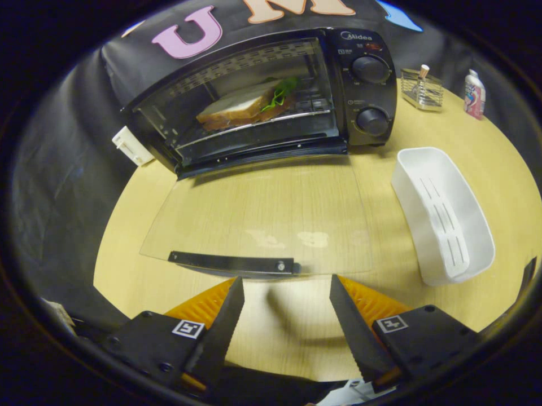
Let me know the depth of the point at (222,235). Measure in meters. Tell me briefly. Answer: The distance between the lens and the point at (222,235) is 0.226 meters.
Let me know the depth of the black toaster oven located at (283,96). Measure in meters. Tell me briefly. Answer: The distance between the lens and the black toaster oven located at (283,96) is 0.210 meters.
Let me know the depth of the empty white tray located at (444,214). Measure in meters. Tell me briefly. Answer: The distance between the lens and the empty white tray located at (444,214) is 0.139 meters.
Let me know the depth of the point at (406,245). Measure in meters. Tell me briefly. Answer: The distance between the lens and the point at (406,245) is 0.145 meters.
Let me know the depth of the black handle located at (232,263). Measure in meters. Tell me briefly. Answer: The distance between the lens and the black handle located at (232,263) is 0.155 meters.
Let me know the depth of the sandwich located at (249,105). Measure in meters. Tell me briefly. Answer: The distance between the lens and the sandwich located at (249,105) is 0.186 meters.
